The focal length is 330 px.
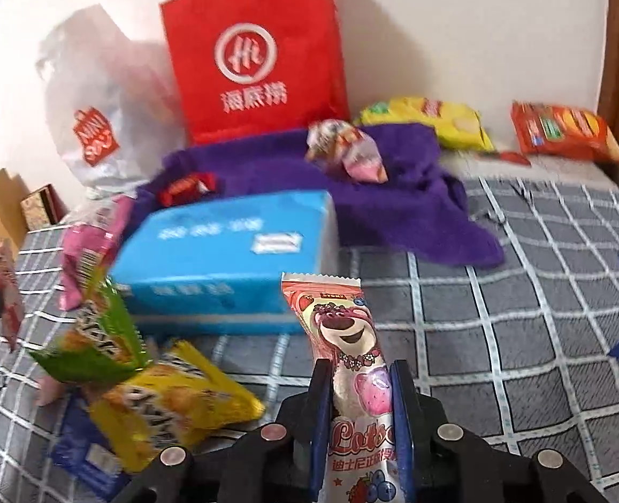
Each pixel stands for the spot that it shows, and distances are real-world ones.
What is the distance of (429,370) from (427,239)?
0.335ft

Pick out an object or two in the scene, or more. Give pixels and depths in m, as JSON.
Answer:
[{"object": "blue tissue pack", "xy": [227, 264], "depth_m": 0.182}]

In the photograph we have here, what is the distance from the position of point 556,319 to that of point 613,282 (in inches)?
3.21

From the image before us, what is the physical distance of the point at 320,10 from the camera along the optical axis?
319mm

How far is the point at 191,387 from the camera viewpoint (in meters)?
0.14

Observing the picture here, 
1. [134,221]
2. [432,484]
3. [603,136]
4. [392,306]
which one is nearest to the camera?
[432,484]

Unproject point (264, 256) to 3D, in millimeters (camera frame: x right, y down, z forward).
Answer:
(-25, 2, 180)

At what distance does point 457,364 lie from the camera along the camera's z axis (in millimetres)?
163

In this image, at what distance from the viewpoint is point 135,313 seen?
8.21 inches

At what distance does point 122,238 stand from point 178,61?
285 mm

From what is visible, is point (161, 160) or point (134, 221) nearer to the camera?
point (134, 221)

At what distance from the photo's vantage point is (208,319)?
0.660 feet

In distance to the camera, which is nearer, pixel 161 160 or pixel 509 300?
pixel 509 300

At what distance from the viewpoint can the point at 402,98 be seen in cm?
44.0

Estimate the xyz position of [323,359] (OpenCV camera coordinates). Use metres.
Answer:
(0.004, 0.038, 0.112)

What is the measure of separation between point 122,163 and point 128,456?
466 mm

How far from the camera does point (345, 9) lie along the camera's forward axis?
403 mm

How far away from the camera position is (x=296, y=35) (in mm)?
347
